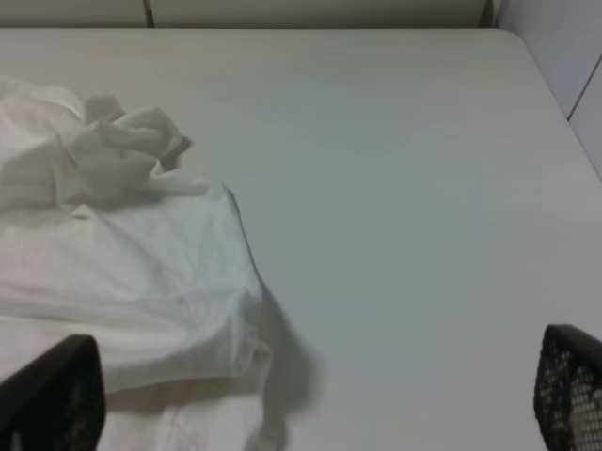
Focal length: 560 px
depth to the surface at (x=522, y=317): 43 centimeters
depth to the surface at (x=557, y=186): 52 centimeters
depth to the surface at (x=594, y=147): 54 centimeters
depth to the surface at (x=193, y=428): 37 centimeters
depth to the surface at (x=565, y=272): 46 centimeters
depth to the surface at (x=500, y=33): 70 centimeters
